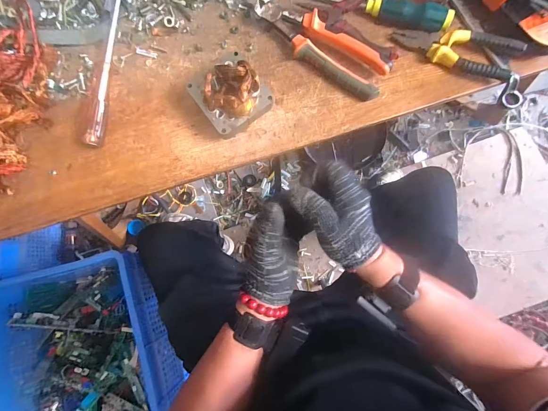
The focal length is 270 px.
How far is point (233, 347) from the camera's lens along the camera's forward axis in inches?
13.73

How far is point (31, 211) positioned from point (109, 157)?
0.395 feet

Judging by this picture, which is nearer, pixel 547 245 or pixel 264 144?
pixel 264 144

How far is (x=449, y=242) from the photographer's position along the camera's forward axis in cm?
47.9

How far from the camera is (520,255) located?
3.304 feet

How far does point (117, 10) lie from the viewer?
383 millimetres

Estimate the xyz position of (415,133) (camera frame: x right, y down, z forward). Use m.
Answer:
(0.578, -0.293, 1.120)

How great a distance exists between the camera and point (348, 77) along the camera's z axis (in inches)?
13.76

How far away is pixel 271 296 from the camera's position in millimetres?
330

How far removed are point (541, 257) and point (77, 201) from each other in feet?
4.672

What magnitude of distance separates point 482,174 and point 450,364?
99.0 cm

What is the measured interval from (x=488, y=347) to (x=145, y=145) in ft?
1.585

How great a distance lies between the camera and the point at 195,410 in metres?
0.318

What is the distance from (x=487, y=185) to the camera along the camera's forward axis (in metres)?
1.049

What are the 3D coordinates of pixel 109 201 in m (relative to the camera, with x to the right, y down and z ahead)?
(-0.217, -0.006, 0.361)

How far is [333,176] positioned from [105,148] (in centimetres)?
30.5

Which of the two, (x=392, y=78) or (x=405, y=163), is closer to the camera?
(x=392, y=78)

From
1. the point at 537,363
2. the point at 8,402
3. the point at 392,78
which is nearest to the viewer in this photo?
the point at 537,363

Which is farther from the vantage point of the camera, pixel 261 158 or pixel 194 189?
pixel 194 189

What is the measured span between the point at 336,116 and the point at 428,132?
948 millimetres

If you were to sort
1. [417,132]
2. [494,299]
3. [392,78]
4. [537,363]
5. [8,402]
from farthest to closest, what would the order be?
[417,132] > [494,299] > [8,402] > [392,78] > [537,363]

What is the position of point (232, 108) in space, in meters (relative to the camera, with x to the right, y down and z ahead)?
(-0.048, -0.112, 0.319)

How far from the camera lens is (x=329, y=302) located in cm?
46.1
